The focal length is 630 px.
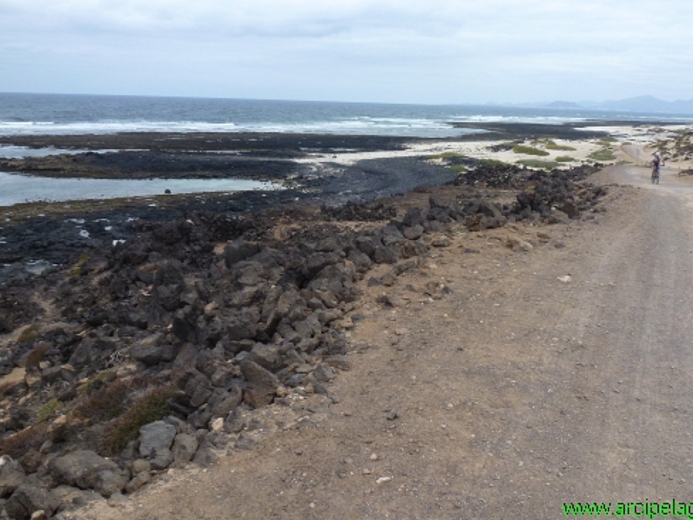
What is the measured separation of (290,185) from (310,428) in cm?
3268

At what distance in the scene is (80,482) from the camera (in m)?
5.71

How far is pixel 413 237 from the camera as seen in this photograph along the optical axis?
1299 centimetres

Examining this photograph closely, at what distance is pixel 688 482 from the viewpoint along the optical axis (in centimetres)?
491

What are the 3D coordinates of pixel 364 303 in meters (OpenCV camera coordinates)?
(0.27, 0.65, 9.41)

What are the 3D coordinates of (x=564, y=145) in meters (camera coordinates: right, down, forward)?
(19.77, -10.38, 55.69)

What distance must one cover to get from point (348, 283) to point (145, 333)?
455cm

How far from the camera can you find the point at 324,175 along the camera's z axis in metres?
42.9

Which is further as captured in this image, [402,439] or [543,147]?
[543,147]

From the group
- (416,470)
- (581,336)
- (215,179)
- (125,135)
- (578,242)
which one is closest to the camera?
(416,470)

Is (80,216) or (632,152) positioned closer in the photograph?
(80,216)

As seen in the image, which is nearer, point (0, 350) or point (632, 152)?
point (0, 350)

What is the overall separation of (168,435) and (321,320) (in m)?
3.02

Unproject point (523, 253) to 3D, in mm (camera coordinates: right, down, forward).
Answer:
(3413, -123, 11900)

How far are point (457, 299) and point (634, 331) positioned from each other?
2.55 m

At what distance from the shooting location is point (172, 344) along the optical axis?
10429 mm

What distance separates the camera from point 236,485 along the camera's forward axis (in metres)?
5.40

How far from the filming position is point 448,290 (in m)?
9.68

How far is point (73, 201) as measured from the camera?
3180 cm

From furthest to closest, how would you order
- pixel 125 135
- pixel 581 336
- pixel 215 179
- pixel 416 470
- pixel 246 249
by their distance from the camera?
pixel 125 135
pixel 215 179
pixel 246 249
pixel 581 336
pixel 416 470

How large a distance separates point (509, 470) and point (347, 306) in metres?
4.42

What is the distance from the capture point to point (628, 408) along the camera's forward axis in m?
6.08

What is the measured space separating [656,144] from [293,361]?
55.9 metres
